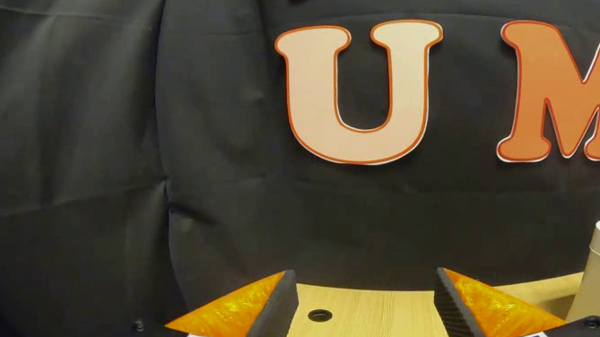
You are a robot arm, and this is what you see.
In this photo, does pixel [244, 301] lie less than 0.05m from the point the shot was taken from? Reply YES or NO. NO.
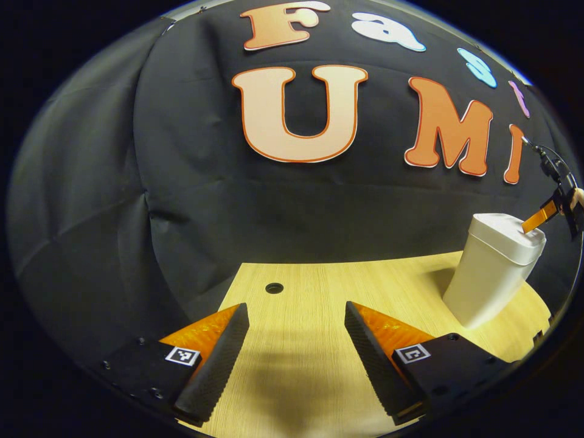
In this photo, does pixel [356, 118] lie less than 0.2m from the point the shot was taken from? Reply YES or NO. NO.
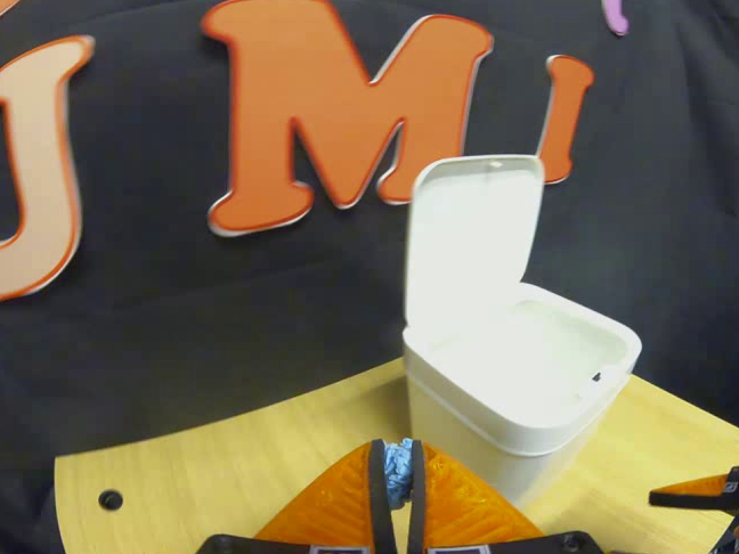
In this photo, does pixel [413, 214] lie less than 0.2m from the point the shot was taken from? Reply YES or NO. NO.
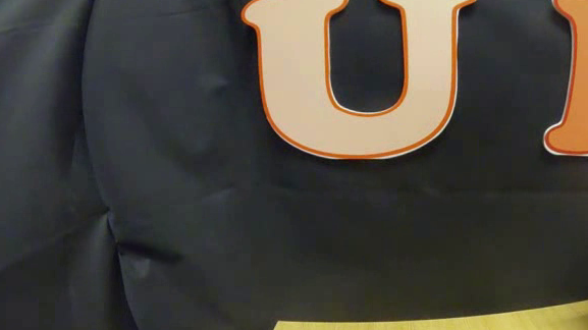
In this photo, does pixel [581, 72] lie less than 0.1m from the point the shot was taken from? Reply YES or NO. NO.
